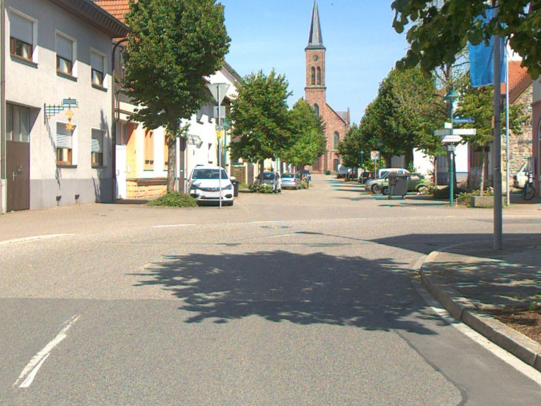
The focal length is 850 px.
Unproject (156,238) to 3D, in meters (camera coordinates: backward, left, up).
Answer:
(-17.63, 2.37, -0.71)

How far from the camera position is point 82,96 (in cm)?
3127

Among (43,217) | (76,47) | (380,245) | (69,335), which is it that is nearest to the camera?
(69,335)

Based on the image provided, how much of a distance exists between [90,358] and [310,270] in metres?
6.29

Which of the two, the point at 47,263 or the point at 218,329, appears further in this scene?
the point at 47,263

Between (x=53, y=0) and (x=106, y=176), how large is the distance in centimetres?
903

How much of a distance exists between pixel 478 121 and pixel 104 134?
15036 mm

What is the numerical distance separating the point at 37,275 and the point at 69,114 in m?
16.2

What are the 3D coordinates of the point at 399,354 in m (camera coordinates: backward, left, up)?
(-7.22, -1.07, -1.20)

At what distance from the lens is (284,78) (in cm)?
6264

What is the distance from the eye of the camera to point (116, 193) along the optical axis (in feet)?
118

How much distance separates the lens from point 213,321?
8.62 metres

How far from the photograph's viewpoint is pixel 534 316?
8.21m

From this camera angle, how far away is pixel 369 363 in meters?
6.96

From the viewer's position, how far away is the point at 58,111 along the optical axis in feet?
93.7

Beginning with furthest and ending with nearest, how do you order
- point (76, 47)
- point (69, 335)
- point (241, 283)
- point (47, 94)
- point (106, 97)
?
point (106, 97) → point (76, 47) → point (47, 94) → point (241, 283) → point (69, 335)

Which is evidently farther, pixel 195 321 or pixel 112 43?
pixel 112 43

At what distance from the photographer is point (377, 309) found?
945cm

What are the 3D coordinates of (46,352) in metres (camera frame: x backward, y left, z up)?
(-7.05, 1.88, -1.20)

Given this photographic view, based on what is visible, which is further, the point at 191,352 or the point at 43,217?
the point at 43,217

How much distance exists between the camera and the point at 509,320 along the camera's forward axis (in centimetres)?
811

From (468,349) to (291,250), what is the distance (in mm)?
8399

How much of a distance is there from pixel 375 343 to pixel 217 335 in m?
1.43
